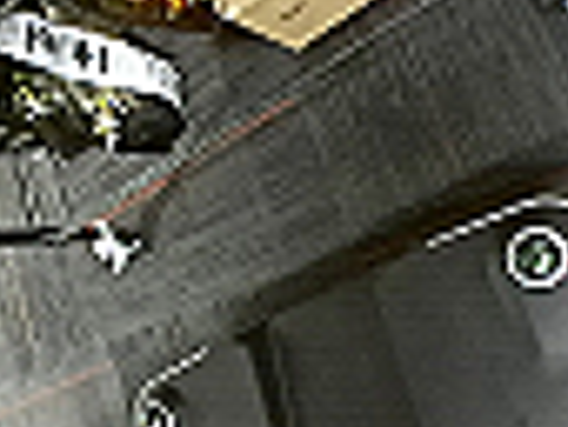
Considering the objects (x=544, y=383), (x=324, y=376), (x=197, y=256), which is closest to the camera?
(x=544, y=383)

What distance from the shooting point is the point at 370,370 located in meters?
0.65

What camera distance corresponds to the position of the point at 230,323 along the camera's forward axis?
3.533 ft

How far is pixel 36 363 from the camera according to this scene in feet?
4.65

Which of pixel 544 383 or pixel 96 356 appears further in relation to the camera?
pixel 96 356

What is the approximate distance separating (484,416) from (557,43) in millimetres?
515

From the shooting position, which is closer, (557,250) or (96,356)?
(557,250)

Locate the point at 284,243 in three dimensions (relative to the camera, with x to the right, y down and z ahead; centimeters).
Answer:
(0.2, 5.3, 101.4)

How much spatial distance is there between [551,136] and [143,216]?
78.5 cm

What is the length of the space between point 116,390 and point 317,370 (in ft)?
2.33

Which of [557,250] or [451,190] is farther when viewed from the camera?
[451,190]

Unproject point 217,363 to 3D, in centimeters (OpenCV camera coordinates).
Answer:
(-8.4, 19.3, 74.8)

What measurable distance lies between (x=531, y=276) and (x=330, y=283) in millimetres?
474

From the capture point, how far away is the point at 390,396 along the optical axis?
626mm

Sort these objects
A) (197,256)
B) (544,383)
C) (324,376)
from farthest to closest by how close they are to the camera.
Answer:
(197,256) > (324,376) > (544,383)

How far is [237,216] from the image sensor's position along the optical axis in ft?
3.52

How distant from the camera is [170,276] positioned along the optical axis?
116.6 centimetres

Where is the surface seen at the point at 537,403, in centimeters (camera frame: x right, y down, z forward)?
(23.1, 17.3, 50.1)

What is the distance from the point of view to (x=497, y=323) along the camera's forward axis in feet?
1.75

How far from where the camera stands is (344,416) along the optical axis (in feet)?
2.16

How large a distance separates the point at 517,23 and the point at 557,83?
103mm

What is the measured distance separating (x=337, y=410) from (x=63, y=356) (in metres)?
0.90

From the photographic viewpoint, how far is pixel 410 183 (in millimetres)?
882
